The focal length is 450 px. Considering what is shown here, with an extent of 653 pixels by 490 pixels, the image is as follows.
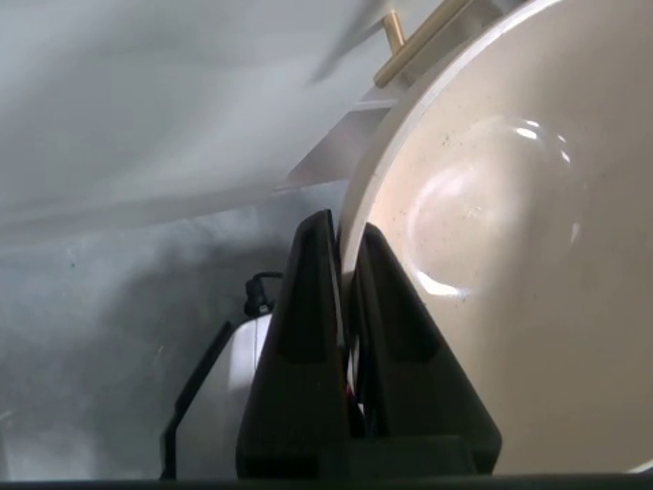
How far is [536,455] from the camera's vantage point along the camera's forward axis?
174 mm

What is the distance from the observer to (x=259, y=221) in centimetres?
81.4

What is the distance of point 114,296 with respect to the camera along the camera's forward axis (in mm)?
694

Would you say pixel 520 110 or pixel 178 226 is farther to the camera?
pixel 178 226

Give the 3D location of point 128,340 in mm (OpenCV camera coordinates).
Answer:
(-319, 155, 697)

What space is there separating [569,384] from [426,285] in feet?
0.242

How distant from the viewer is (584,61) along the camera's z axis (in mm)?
153

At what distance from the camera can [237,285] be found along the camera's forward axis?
30.91 inches

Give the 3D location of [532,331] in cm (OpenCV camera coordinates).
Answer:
(9.0, 3.8, 19.7)

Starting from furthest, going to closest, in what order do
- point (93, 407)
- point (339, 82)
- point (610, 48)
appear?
point (93, 407) → point (339, 82) → point (610, 48)

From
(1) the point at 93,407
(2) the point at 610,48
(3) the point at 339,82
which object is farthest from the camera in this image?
(1) the point at 93,407

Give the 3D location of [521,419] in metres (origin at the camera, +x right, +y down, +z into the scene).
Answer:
(0.080, 0.072, 0.183)

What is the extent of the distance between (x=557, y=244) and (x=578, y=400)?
6.5 cm

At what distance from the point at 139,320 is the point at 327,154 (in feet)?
1.373

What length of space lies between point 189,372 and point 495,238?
0.655 metres

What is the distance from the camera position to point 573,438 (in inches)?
7.00

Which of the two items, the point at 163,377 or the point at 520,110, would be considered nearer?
the point at 520,110

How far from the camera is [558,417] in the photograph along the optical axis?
7.20 inches

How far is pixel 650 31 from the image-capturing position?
0.142 metres

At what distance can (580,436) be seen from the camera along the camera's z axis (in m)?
0.178

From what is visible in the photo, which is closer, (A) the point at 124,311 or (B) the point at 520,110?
(B) the point at 520,110

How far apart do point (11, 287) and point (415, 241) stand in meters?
0.685

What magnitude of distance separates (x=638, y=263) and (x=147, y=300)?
681mm
